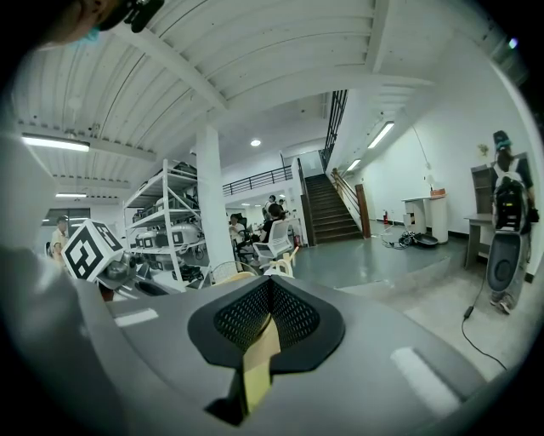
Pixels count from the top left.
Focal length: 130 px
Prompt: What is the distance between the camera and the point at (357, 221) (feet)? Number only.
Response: 10.4

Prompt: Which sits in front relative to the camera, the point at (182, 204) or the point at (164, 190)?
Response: point at (164, 190)

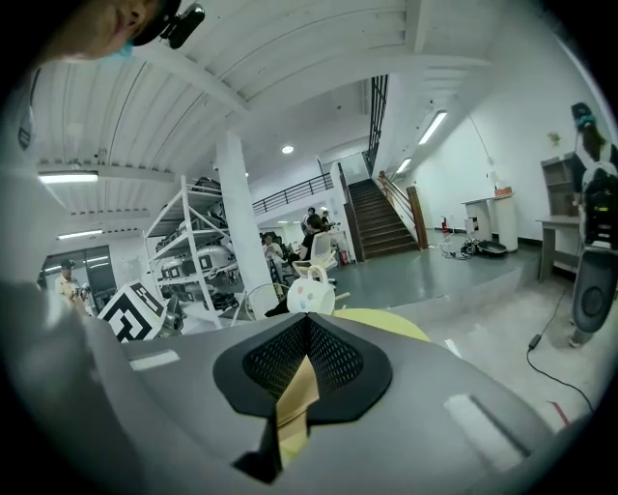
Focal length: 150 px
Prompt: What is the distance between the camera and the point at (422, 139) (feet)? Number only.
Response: 7.3

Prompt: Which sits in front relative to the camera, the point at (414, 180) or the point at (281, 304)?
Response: point at (281, 304)

